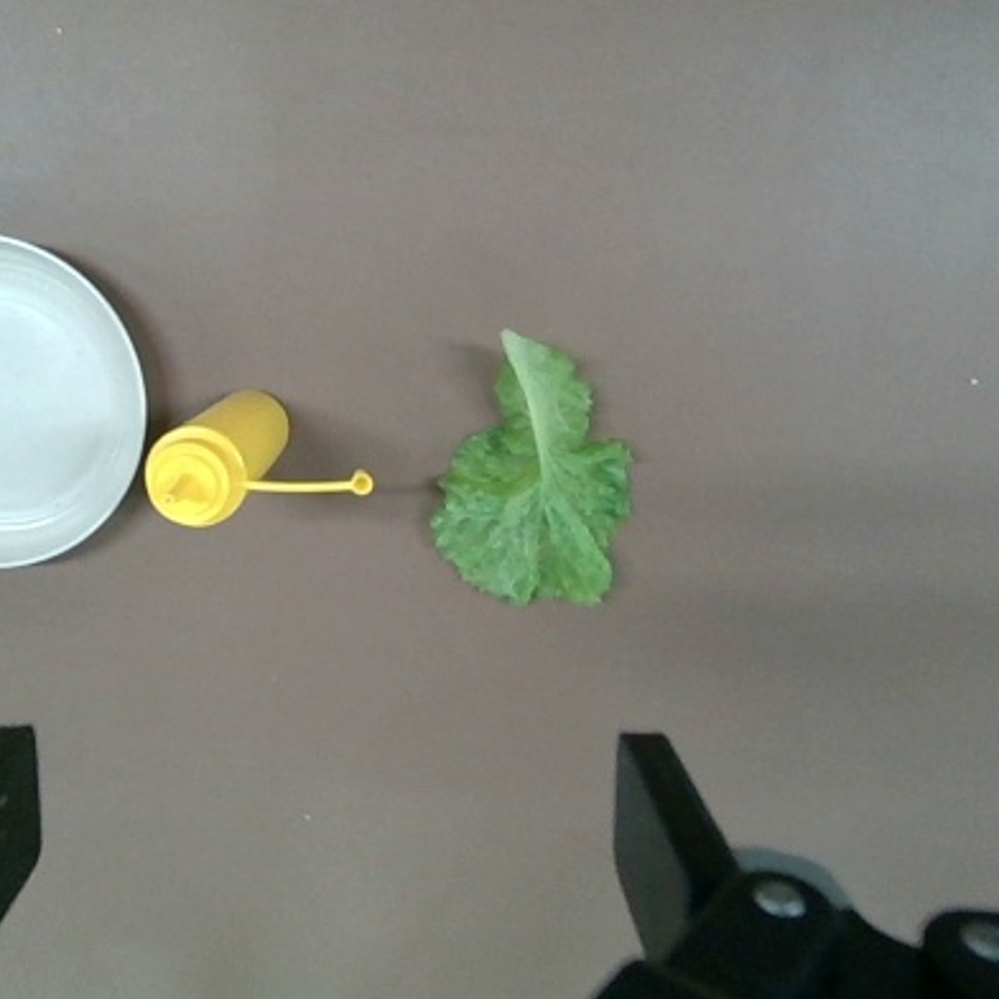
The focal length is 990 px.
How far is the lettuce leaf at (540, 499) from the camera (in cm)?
59.7
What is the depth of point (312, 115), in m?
0.566
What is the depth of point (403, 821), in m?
0.630
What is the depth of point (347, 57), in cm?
56.0
